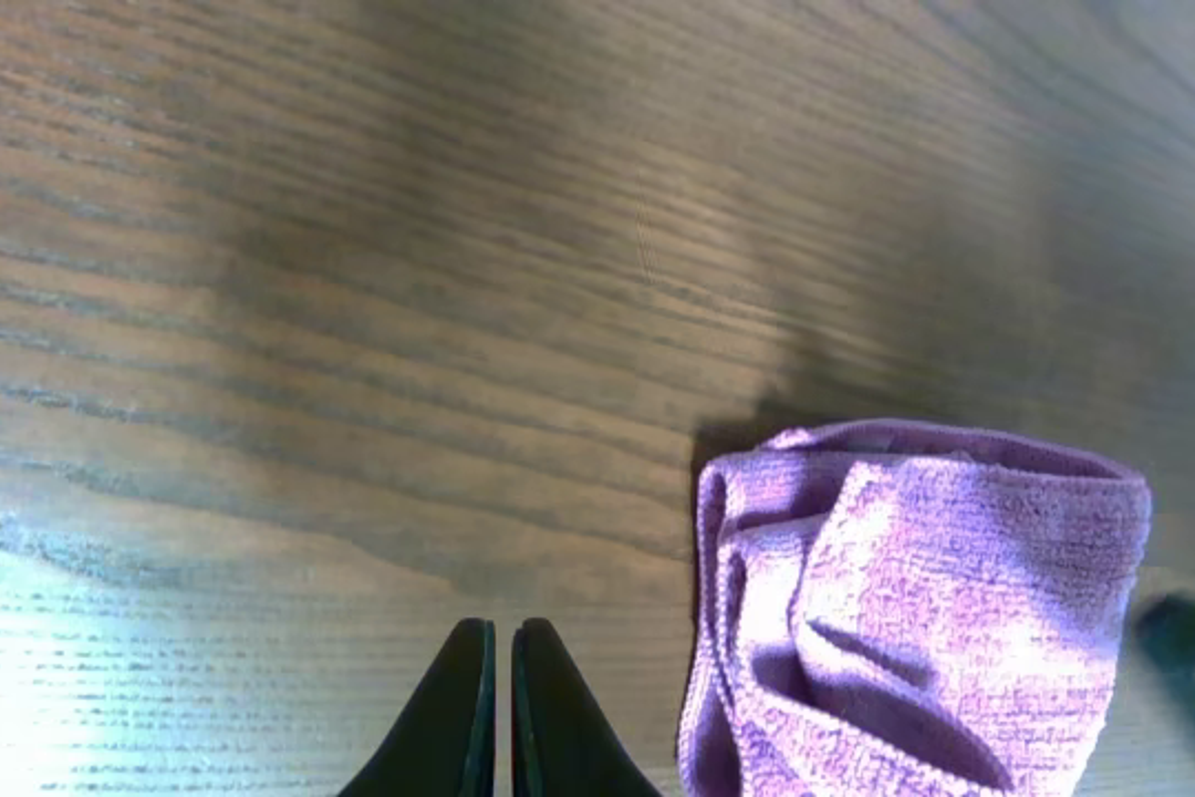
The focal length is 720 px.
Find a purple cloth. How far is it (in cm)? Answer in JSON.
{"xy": [923, 550], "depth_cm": 19.3}
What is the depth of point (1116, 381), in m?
0.30
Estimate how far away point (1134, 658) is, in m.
0.31
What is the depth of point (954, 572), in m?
0.20
